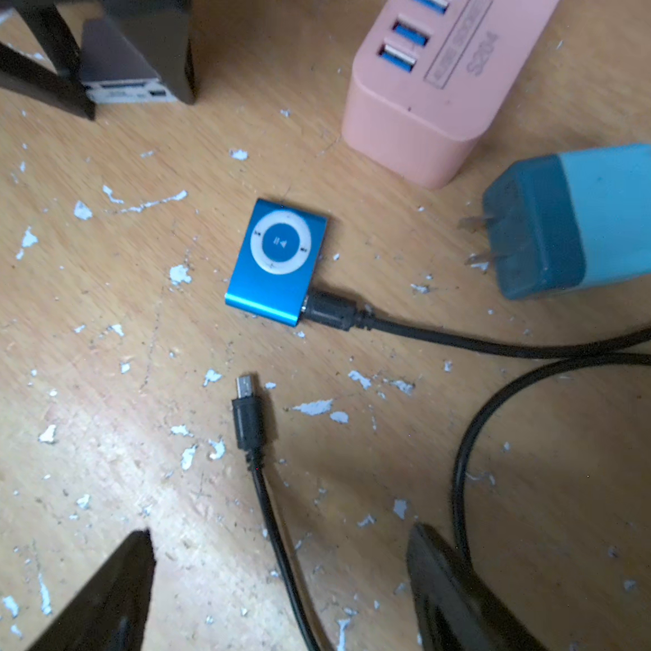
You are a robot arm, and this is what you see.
**Where's the pink power strip at column 441, row 57 relative to you, gripper frame, all three ways, in inches?**
2.1 in right / 4.3 in up / 3.3 in forward

